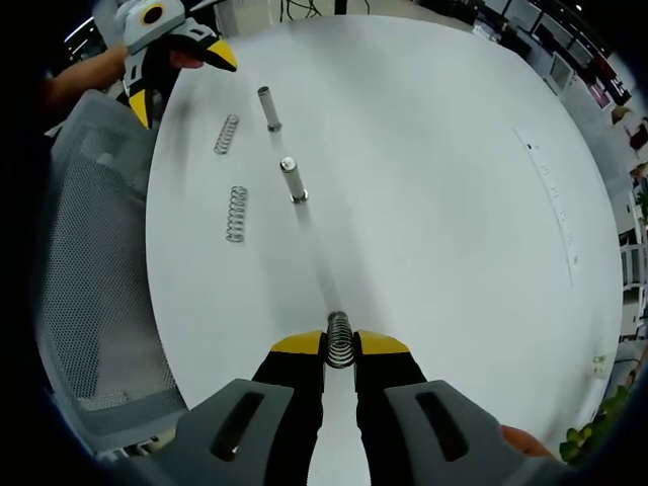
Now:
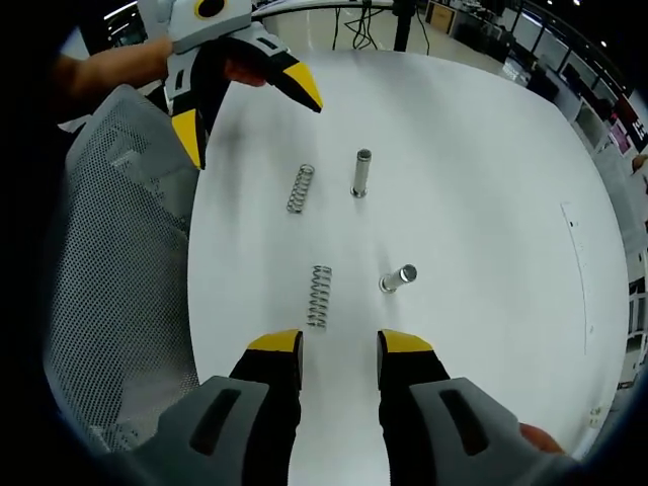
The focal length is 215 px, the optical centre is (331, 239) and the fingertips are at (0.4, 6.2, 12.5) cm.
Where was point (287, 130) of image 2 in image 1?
[225, 94]
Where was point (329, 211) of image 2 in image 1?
[250, 147]
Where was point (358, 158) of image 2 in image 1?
[259, 93]
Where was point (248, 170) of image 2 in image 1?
[194, 130]
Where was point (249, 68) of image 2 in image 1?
[188, 54]
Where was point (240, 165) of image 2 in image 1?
[188, 128]
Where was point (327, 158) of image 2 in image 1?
[254, 108]
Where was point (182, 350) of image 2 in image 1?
[145, 310]
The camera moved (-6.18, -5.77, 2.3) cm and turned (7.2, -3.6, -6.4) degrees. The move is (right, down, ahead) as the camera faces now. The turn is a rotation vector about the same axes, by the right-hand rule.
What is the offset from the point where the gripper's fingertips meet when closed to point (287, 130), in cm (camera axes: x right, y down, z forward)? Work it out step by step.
In image 1: (225, 94)
Lens distortion: too large to triangulate
Depth ≈ 25.0 cm
Right of the camera ≈ -5.8 cm
Down from the camera ≈ -14.3 cm
Offset = (right, down, depth) − fingertips = (-5.8, -14.3, 25.0) − (0.4, 6.2, 12.5) = (-6.2, -20.5, 12.5) cm
Between the fingers? no
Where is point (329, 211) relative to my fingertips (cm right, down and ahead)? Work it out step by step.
In image 1: (250, 147)
Lens distortion: too large to triangulate
Depth ≈ 20.6 cm
Right of the camera = (x − centre x) × depth ÷ focal length = (329 − 331) × 20.6 ÷ 215 = -0.2 cm
Down from the camera = (y − centre y) × depth ÷ focal length = (211 − 239) × 20.6 ÷ 215 = -2.7 cm
Offset = (right, down, depth) − fingertips = (-0.2, -2.7, 20.6) − (0.4, 6.2, 12.5) = (-0.6, -8.9, 8.1) cm
Between the fingers? no
